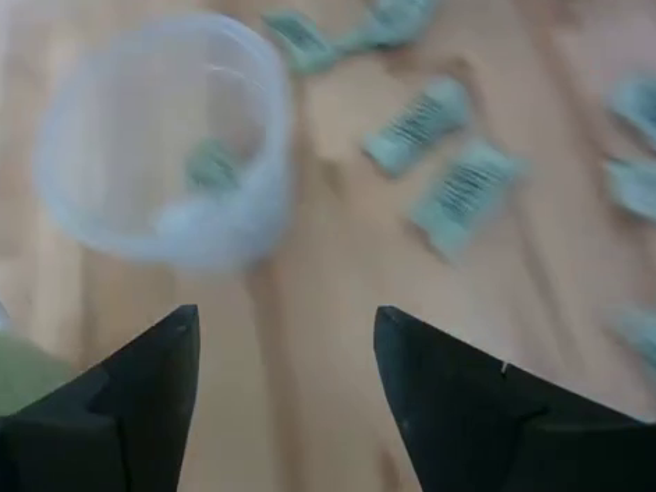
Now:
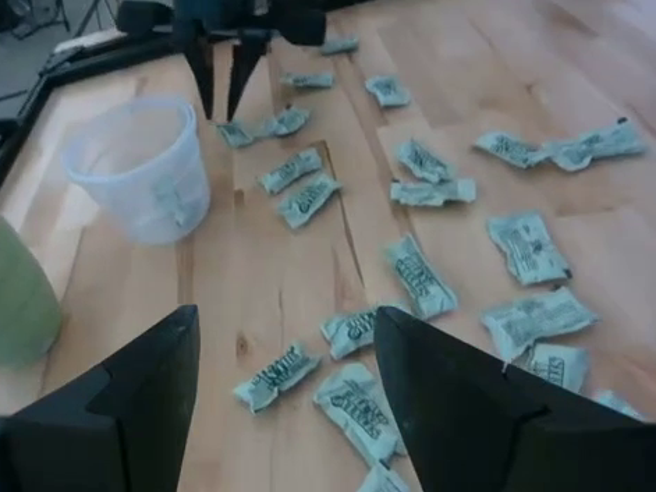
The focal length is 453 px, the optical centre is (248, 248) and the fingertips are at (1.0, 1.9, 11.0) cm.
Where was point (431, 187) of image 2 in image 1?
out of view
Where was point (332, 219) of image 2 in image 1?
[509, 240]
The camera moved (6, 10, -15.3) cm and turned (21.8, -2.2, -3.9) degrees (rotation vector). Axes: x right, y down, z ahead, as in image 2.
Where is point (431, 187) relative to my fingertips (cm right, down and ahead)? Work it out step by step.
Same point in image 1: out of view, so can't triangulate
Depth ≈ 33.4 cm
Right of the camera = (x - centre x) × depth / focal length = (431 - 248) × 33.4 / 453 = 13.5 cm
Down from the camera = (y - centre y) × depth / focal length = (187 - 248) × 33.4 / 453 = -4.5 cm
From the fingertips = (right, down, depth) - fingertips = (13.5, -4.5, 33.4) - (1.0, 1.9, 11.0) = (12.5, -6.4, 22.4) cm
Would closing now pinch that exact spot? no
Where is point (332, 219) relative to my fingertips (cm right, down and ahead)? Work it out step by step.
Same point in image 1: (509, 240)
Lens distortion: small
Corrected for the turn = (509, 240) rotated by (-21.8, 2.2, 3.9) degrees = (548, 443)
Shift in y = 443 - 219 = 224 px
Pixels from centre = 443 - 248 = 195 px
Depth = (focal length × move down - pixels from centre × move ahead) / shift = (453 × 10 - 195 × (-15.3)) / 224 = (4530 - (-2983.5)) / 224 = 7513.5 / 224 = 33.5 cm
Right of the camera = (x - centre x) × depth / focal length = (332 - 248) × 33.5 / 453 = 6.2 cm
Down from the camera = (y - centre y) × depth / focal length = (219 - 248) × 33.5 / 453 = -2.1 cm
From the fingertips = (right, down, depth) - fingertips = (6.2, -2.1, 33.5) - (1.0, 1.9, 11.0) = (5.2, -4.0, 22.5) cm
Would closing now pinch that exact spot? no
